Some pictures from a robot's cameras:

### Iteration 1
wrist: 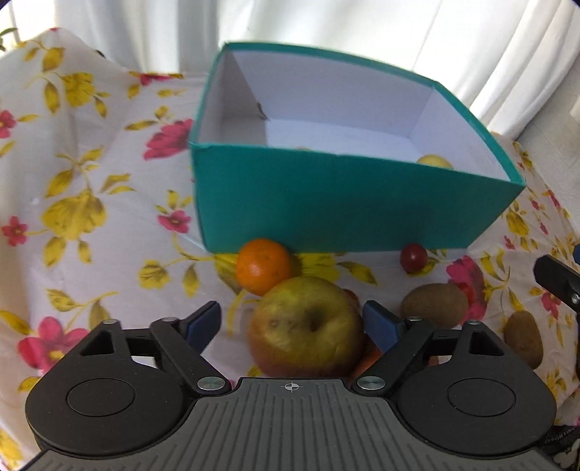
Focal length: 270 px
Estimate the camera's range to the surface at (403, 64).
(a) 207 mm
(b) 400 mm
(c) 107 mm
(b) 400 mm
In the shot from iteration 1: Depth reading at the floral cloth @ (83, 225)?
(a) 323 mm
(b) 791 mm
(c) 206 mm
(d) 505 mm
(c) 206 mm

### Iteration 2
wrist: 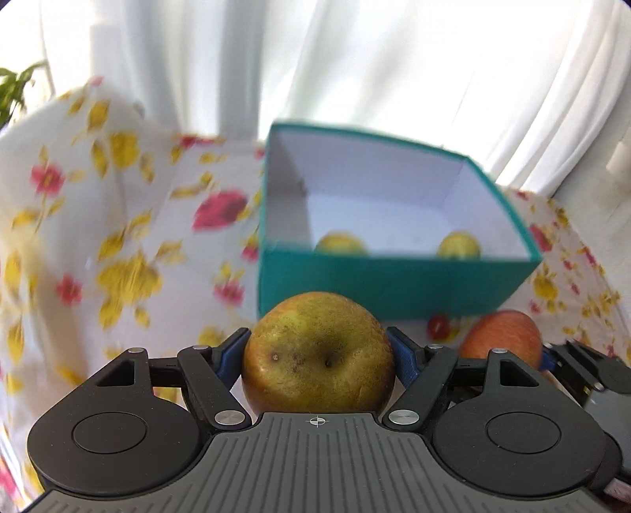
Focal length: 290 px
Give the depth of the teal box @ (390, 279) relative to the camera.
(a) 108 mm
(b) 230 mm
(b) 230 mm
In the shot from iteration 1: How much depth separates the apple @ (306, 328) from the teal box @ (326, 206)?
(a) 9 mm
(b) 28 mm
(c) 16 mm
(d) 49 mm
(d) 49 mm
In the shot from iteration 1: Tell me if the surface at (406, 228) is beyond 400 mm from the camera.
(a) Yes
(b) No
(b) No
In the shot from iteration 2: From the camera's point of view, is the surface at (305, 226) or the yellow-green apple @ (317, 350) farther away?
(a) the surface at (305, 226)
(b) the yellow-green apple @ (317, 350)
(a) the surface at (305, 226)
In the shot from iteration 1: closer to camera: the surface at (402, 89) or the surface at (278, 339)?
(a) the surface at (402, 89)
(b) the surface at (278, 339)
(b) the surface at (278, 339)
